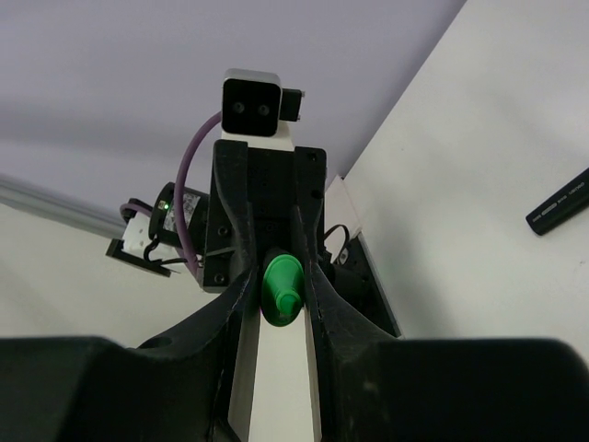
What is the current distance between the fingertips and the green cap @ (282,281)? 0.7 inches
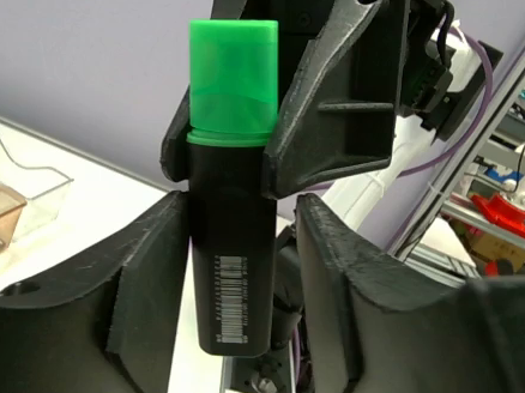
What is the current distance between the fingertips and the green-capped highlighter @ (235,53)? 1.9 inches
